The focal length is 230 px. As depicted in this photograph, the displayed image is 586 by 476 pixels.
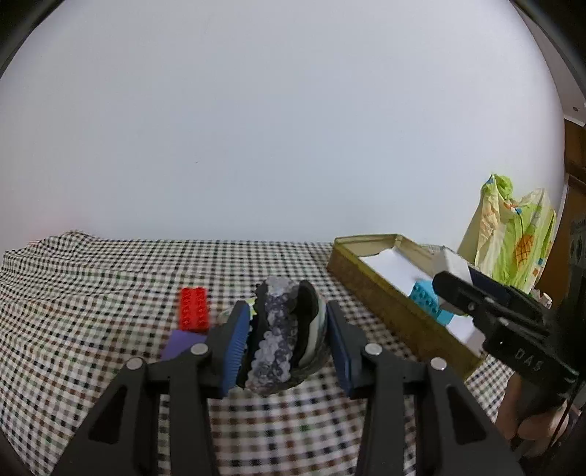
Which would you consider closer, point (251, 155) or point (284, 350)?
point (284, 350)

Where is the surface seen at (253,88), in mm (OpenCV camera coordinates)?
(-50, -256, 283)

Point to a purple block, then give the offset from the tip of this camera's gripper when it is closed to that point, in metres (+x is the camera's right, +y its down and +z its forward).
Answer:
[180, 344], offset (-0.094, 0.050, 0.040)

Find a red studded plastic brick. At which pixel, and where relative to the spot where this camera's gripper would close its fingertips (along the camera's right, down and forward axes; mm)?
(193, 309), offset (-95, 28, 82)

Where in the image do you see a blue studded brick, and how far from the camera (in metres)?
(427, 298), 0.233 metres

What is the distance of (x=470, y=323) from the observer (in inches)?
10.05

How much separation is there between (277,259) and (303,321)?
0.260 metres

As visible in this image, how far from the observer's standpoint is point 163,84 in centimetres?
24.0

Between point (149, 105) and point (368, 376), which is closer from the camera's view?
point (368, 376)

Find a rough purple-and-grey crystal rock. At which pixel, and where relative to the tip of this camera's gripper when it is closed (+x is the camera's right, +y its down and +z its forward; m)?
(286, 335), offset (0.001, 0.006, -0.029)

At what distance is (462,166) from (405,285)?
43.8 cm

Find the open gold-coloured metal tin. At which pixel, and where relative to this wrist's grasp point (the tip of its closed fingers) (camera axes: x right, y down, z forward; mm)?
(370, 282), offset (110, 7, 141)

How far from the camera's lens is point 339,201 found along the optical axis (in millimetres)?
424

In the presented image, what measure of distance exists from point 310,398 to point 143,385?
15.3 centimetres

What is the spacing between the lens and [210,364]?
2.86 inches

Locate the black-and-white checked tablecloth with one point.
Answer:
(73, 311)

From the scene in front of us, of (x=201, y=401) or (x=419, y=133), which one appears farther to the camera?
(x=419, y=133)

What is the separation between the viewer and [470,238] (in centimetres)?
59.1

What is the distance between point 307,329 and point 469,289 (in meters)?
0.106

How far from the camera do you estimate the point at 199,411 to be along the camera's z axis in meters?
0.048

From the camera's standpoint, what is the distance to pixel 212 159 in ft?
1.074

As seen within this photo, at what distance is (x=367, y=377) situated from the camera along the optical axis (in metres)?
0.065

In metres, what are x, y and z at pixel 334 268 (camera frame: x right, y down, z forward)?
(0.075, 0.028, 0.339)
